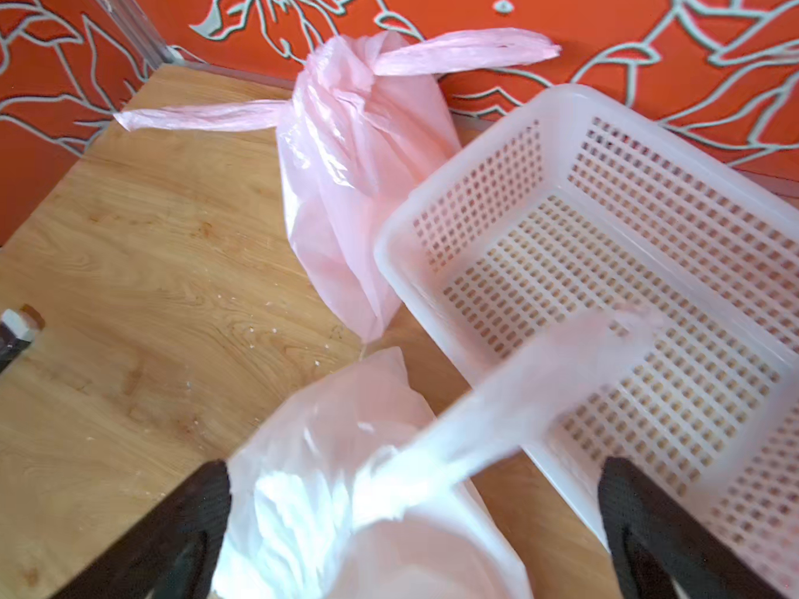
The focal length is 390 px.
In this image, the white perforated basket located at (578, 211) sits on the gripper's right.
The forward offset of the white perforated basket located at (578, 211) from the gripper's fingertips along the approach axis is 353 millimeters.
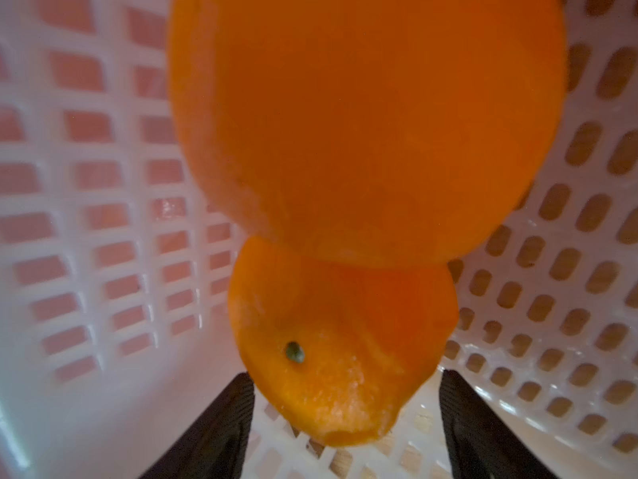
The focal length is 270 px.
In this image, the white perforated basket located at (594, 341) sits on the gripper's right.
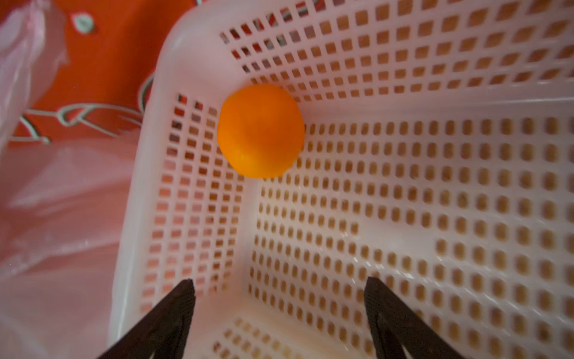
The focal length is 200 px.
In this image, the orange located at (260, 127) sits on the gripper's left.
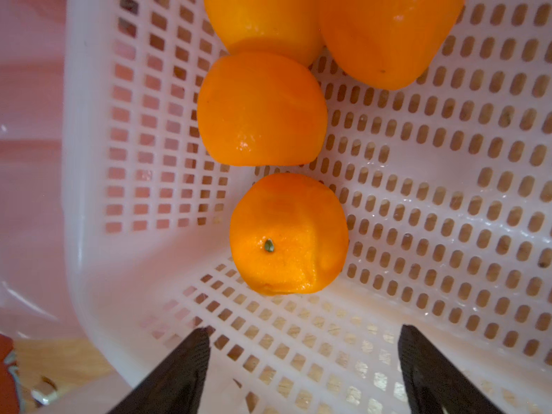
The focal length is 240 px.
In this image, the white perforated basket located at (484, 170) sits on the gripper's right.
